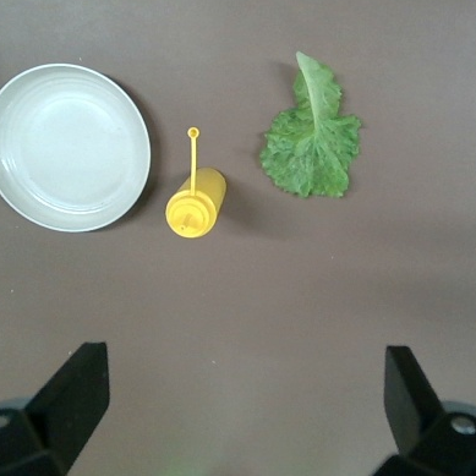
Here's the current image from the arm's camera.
Query: Which way, left or right, should you tell someone standing in front of the camera and facing it to turn so the leaf is straight ahead?
Result: left
Query: To line the yellow squeeze bottle seen at (193, 207) up horizontally with the leaf in the image, which way should it slide, right or left?
Result: right
